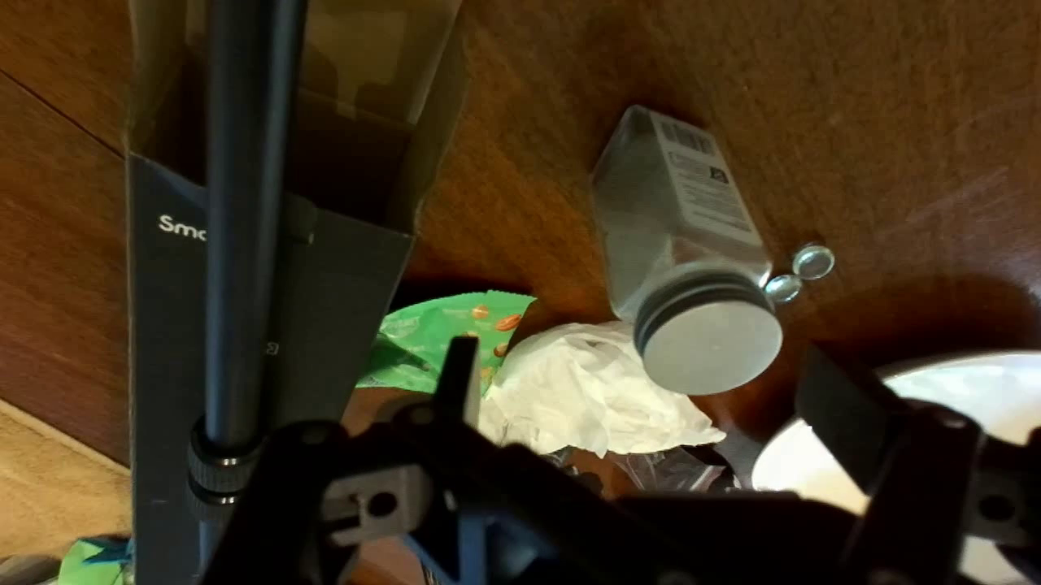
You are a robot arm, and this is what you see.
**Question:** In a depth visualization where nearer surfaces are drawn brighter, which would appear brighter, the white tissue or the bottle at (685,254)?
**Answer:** the bottle

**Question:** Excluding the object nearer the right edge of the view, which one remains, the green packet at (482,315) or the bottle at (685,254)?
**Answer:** the green packet

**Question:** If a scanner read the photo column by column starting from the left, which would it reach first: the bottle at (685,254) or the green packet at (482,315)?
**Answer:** the green packet

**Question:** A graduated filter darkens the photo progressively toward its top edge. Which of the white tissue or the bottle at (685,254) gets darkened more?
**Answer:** the bottle

